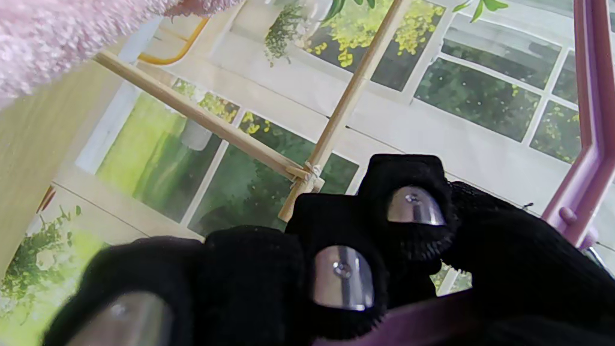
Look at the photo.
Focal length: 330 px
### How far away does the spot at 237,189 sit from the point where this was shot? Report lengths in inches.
20.7 inches.

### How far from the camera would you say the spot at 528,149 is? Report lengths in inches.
18.6 inches.

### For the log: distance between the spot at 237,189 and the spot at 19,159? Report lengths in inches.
11.4 inches.

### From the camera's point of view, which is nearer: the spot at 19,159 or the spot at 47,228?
The spot at 19,159.

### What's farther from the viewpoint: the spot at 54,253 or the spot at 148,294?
The spot at 54,253.

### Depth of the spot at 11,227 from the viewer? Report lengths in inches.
19.4 inches.

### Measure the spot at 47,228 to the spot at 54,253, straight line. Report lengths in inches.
1.7 inches.

